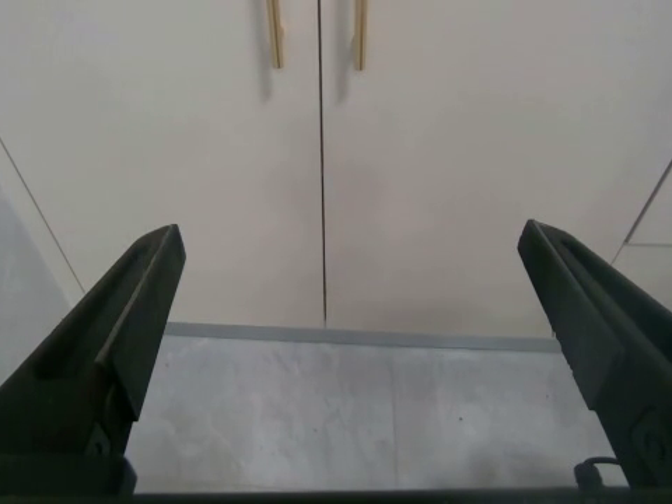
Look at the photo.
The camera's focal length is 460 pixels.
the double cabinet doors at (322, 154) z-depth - 54.0 cm.
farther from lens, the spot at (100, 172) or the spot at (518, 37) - The spot at (100, 172).
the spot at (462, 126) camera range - 50.8 cm.
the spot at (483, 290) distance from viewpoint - 68.3 cm.
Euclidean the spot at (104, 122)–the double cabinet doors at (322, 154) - 25.4 cm.
